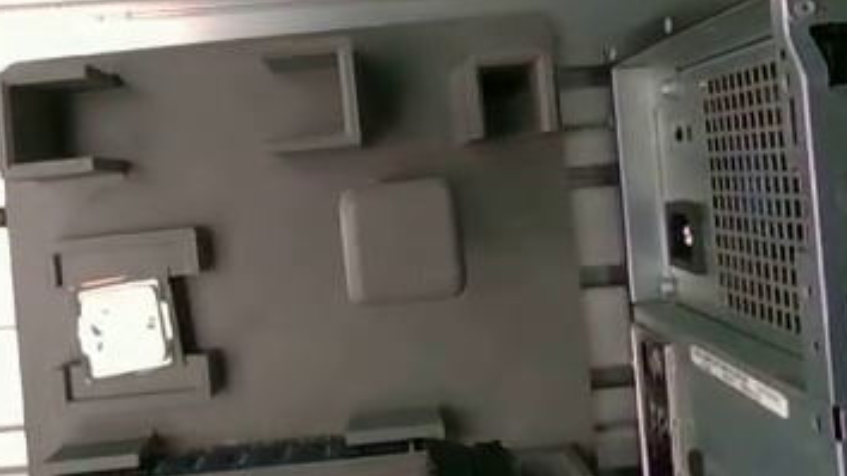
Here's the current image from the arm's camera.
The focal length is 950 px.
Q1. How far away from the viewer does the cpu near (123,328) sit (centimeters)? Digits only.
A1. 35.1

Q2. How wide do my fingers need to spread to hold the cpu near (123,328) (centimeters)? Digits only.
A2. 3.7

